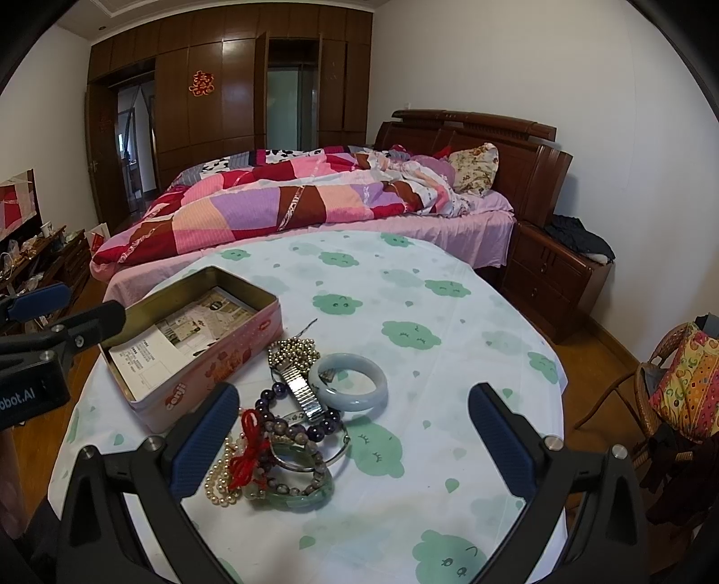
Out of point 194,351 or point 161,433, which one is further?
point 194,351

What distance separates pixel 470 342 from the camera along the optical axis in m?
0.31

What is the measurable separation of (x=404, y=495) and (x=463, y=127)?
87.32 inches

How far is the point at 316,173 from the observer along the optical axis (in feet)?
3.87

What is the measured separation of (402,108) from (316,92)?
105.0 cm

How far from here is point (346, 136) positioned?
9.931ft

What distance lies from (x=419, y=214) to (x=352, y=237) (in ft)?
2.48

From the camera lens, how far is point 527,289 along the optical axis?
126.9 cm

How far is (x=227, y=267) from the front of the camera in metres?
0.43

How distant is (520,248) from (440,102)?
161.5 cm

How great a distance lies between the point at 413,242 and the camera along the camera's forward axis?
51.8 cm

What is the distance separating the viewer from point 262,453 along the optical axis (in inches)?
6.81

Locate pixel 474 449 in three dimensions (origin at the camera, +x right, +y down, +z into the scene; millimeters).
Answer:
(106, 123, 197)

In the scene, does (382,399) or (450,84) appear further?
(450,84)

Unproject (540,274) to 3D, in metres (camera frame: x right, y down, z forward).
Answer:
(0.977, -0.166, 1.167)

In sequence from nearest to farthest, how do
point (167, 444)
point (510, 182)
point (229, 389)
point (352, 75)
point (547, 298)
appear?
1. point (167, 444)
2. point (229, 389)
3. point (547, 298)
4. point (510, 182)
5. point (352, 75)

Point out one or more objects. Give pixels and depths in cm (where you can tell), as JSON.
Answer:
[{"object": "pearl strand", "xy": [220, 482]}, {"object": "metal watch band", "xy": [304, 395]}, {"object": "open pink tin box", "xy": [211, 372], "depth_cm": 23.4}, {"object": "green bangle", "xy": [298, 502]}, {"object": "red tassel", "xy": [246, 454], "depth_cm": 16.9}, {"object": "wooden nightstand", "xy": [552, 279], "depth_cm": 110.5}]

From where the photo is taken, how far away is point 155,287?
374mm
